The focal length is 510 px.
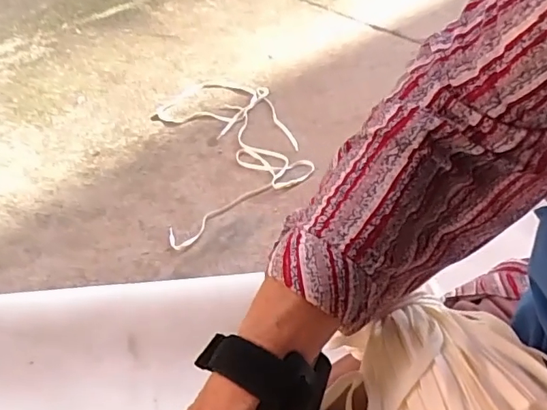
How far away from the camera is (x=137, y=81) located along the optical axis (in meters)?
1.489

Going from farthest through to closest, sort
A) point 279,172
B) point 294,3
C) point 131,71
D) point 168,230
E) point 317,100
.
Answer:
point 294,3, point 131,71, point 317,100, point 279,172, point 168,230

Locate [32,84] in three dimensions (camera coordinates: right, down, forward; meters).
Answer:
(-0.733, -0.365, 1.530)

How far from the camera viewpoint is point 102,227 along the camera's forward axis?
1.009 m

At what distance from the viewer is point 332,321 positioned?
265 mm

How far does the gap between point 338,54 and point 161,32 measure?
669mm

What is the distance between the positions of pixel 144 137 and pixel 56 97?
390 millimetres

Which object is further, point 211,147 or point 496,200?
point 211,147

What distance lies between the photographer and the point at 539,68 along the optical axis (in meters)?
0.226

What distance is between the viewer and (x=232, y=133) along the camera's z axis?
1.240 m

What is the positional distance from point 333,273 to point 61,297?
2.234 feet

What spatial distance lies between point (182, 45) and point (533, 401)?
5.187ft

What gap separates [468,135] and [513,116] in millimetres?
23

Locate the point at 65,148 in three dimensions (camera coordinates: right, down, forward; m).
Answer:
(-0.511, -0.138, 1.238)

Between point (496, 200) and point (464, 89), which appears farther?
point (496, 200)

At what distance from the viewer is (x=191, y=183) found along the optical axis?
1089 millimetres

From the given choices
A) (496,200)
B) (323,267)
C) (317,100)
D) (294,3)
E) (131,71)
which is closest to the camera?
(323,267)

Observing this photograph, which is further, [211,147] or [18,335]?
[211,147]

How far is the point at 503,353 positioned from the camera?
30.2cm

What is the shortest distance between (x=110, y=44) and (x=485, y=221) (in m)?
1.685

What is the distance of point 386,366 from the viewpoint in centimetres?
31.6

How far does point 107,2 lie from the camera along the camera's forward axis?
7.065 feet

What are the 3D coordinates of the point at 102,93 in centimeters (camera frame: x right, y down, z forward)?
(-48.6, -31.7, 143.4)
